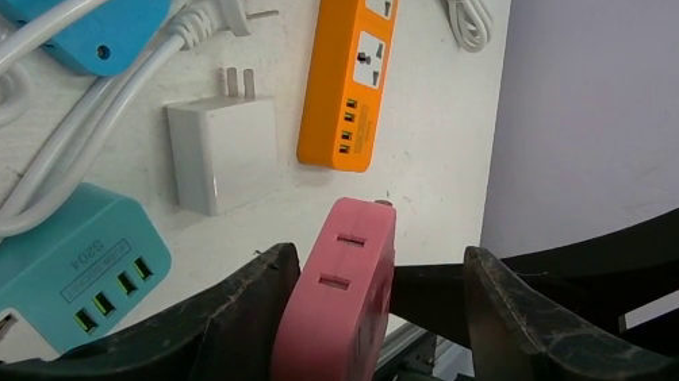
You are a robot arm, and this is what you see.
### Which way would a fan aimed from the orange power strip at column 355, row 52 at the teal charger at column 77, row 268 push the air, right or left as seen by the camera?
left

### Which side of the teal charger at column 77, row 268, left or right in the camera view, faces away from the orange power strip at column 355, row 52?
left

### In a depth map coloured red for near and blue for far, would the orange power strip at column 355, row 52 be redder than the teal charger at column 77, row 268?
no

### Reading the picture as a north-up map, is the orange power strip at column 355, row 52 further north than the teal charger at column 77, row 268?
yes

